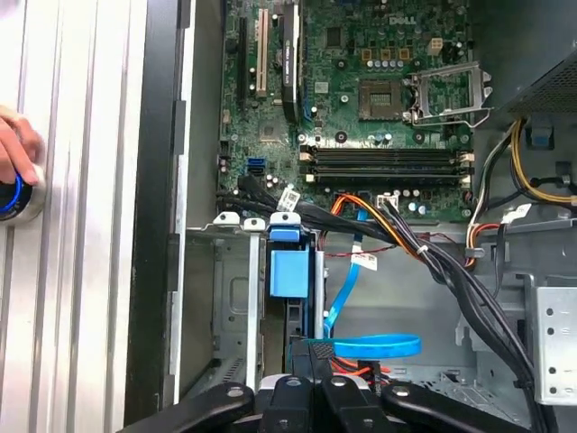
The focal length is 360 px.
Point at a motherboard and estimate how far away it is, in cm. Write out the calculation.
Pixel: (327, 115)
Edge pixels: (221, 109), (467, 111)
Apparent span = sqrt((467 - 221)**2 + (111 - 109)**2) = 246 px
True span ~ 23.3 cm
Distance = focal length * true span / apparent span = 360 * 23.3 / 246 = 34.1 cm
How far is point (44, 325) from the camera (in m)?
0.37
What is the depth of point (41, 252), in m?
0.38
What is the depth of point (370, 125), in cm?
35.0
